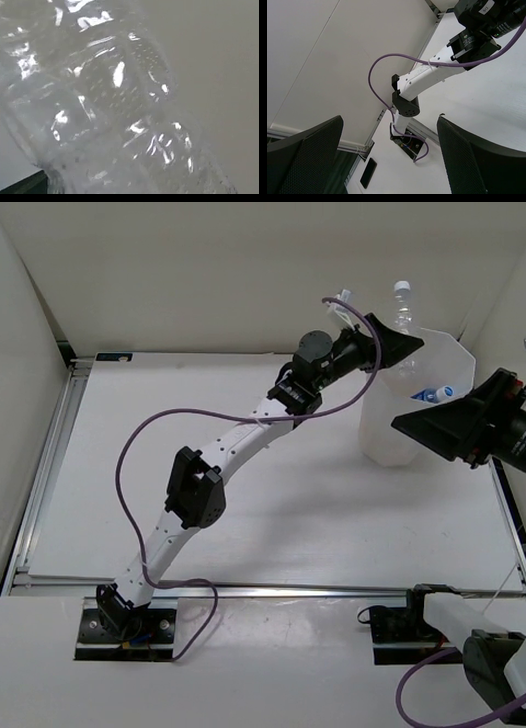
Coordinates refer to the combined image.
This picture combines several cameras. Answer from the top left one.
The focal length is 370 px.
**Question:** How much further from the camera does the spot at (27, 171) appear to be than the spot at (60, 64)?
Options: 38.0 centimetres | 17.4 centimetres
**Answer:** 17.4 centimetres

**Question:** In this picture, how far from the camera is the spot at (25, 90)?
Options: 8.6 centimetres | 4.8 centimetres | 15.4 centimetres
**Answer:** 15.4 centimetres

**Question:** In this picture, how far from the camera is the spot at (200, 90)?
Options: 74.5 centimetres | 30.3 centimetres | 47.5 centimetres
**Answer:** 47.5 centimetres

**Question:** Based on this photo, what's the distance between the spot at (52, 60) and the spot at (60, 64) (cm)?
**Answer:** 0.3 centimetres.

